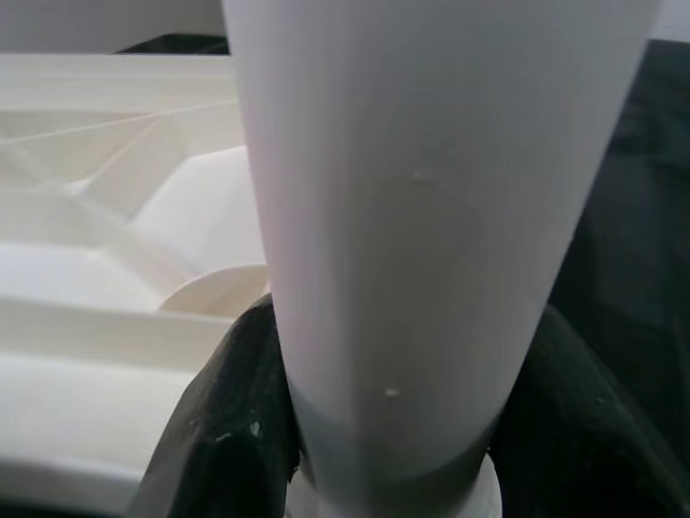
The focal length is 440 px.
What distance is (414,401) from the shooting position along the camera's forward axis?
0.179 feet

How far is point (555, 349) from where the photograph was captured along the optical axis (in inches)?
2.37

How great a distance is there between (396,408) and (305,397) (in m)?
0.013

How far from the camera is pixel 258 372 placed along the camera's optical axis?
6.0 cm

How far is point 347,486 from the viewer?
65 millimetres

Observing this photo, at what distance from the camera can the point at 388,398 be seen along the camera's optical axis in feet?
0.179

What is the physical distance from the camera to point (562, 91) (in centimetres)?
4.4

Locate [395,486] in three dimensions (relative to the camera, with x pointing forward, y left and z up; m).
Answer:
(0.063, -0.007, -0.034)

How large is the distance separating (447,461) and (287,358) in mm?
27

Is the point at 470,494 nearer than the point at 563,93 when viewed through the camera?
No

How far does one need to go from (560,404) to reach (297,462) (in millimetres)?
39

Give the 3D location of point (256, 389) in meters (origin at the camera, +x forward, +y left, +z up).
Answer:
(0.058, 0.012, -0.018)

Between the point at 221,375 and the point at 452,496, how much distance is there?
1.57 inches

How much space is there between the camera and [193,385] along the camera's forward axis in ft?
0.215

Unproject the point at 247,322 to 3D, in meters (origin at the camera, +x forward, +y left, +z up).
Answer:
(0.069, 0.015, -0.011)

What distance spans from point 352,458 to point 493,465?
0.076 ft

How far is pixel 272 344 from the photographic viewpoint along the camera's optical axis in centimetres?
6.3

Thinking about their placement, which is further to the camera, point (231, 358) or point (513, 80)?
point (231, 358)

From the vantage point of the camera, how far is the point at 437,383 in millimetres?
53

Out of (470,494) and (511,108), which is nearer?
(511,108)
